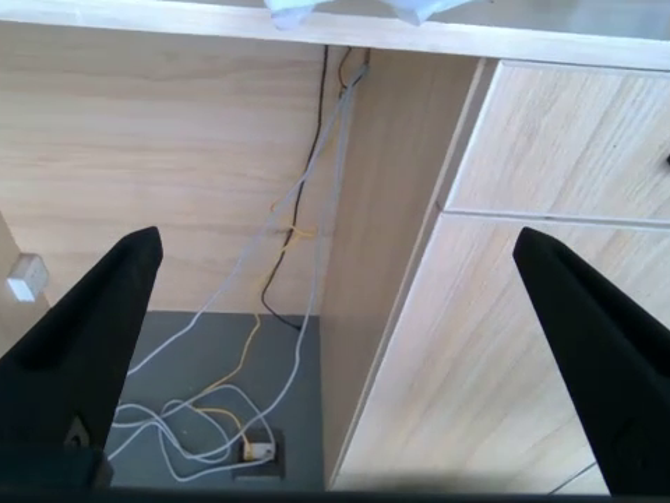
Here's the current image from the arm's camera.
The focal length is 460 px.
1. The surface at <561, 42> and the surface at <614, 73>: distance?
4.8 centimetres
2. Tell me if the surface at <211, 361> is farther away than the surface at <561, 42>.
yep
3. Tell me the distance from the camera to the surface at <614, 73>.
31.8 centimetres
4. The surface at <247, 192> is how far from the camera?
99.2 centimetres
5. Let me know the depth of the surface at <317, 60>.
80.0 centimetres
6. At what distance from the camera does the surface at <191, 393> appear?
111.1 centimetres
